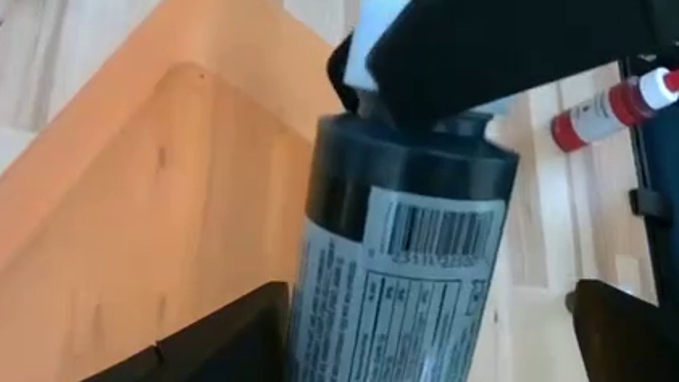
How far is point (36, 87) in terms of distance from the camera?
0.264m

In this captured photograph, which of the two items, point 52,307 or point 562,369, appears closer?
point 52,307

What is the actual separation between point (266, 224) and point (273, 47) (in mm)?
95

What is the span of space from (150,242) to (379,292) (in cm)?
21.3

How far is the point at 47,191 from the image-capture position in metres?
0.249

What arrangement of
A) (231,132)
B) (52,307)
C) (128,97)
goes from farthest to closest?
(231,132) > (128,97) > (52,307)

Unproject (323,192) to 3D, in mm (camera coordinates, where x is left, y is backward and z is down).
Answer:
(2, -79, 0)

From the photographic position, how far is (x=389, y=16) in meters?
0.074

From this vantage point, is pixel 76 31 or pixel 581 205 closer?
pixel 76 31

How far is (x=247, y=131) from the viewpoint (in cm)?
30.8

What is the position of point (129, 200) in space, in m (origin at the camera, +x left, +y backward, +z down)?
(0.102, -0.267, 0.005)

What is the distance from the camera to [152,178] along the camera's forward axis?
275 mm

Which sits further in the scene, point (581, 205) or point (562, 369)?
point (581, 205)

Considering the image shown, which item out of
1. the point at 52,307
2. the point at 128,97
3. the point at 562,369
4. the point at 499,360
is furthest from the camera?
the point at 562,369

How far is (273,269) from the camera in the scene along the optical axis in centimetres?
28.9

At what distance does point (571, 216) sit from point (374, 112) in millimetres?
396

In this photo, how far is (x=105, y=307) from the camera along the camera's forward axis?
0.809ft

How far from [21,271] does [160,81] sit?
0.382 ft

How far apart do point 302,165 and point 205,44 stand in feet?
0.279

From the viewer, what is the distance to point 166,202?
27.5 cm

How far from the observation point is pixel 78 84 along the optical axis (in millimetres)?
274

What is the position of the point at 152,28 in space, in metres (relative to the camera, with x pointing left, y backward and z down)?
(0.080, -0.236, -0.070)

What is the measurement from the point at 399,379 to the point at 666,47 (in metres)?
0.060
